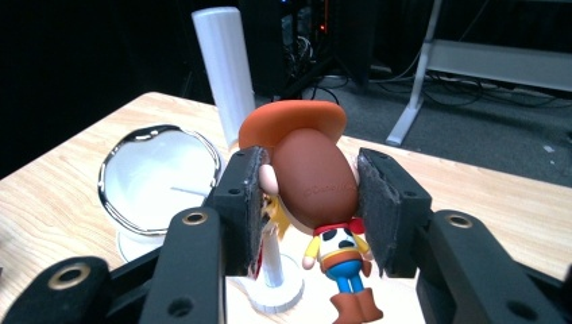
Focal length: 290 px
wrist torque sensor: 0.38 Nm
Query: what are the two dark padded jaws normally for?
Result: gripping and holding objects
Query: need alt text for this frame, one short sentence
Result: A toy cowboy figure with an orange hat is held above a light wood table.
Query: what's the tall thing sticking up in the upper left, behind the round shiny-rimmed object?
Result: a white cylinder or tube
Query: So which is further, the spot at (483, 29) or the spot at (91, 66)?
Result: the spot at (483, 29)
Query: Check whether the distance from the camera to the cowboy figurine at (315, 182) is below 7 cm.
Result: no
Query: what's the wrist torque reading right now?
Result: The wrist torque sensor reads 0.38 Nm.
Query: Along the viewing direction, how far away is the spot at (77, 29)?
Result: 105.3 cm
